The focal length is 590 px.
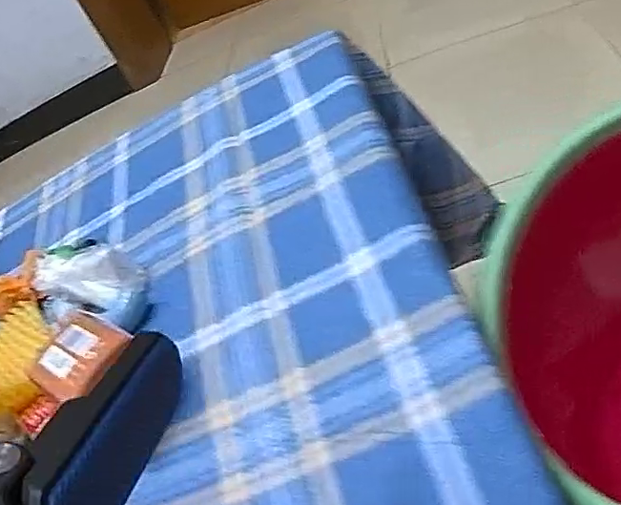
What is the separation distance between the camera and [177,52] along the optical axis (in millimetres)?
2044

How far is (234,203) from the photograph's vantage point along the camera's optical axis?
0.35 m

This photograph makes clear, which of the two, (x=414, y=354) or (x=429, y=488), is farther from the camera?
(x=414, y=354)

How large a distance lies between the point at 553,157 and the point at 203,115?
0.877 feet

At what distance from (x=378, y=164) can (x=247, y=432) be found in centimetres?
15.7

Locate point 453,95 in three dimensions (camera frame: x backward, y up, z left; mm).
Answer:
(-1219, 340, -310)

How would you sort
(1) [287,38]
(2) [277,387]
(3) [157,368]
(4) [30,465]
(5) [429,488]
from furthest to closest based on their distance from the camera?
(1) [287,38] > (2) [277,387] > (5) [429,488] > (3) [157,368] > (4) [30,465]

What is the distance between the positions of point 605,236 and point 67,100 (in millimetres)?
2095

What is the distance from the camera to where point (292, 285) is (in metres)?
0.29

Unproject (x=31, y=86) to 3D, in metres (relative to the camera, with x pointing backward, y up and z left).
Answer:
(-1.975, 0.577, 1.074)

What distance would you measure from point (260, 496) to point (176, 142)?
11.30 inches

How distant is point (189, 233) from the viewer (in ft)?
1.15

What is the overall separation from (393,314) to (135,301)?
0.15 metres

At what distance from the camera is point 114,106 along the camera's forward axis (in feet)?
6.53

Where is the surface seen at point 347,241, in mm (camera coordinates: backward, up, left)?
(-289, 6, -18)

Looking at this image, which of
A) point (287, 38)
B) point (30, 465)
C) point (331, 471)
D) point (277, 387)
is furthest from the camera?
point (287, 38)

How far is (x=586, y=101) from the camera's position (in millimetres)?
1032

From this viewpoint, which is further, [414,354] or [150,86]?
[150,86]

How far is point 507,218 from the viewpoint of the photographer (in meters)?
0.28

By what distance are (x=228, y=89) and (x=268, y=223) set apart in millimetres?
175

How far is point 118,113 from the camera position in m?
1.94

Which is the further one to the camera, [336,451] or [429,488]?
[336,451]

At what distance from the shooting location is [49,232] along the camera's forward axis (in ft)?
1.45
